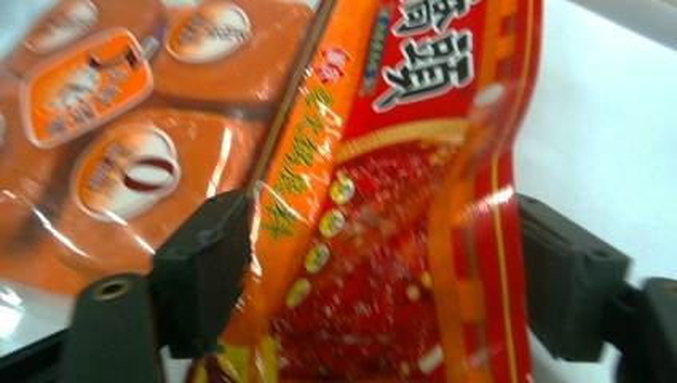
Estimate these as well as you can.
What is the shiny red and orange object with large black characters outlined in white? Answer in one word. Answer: Packet
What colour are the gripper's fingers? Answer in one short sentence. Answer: The gripper's fingers are black.
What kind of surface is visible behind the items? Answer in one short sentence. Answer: The items are on a plain white surface.
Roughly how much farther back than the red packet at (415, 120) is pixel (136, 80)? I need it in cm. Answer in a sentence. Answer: Along the depth axis, pixel (136, 80) lies beyond the red packet at (415, 120) by 2.7 centimeters.
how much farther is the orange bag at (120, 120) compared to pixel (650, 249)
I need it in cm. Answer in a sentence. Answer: With pixel (650, 249) set to zero depth, the orange bag at (120, 120) sits at 2.1 centimeters.
